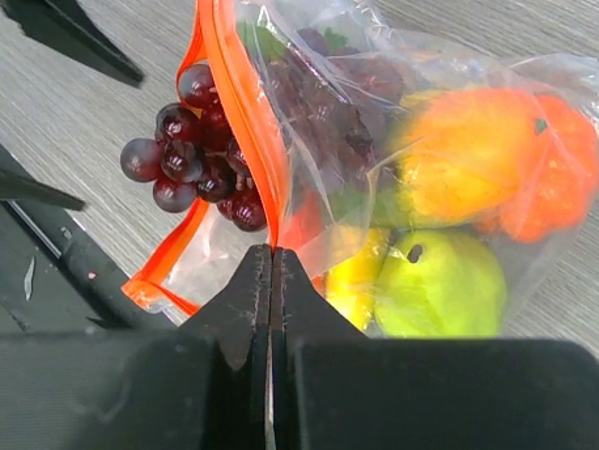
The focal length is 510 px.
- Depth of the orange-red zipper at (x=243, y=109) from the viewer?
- around 14.5 cm
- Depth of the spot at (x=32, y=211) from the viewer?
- around 45.6 cm
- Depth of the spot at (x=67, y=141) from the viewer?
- around 43.4 cm
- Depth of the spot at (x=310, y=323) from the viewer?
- around 9.0 cm
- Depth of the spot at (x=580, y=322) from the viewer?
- around 29.7 cm
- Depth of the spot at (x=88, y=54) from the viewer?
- around 25.2 cm
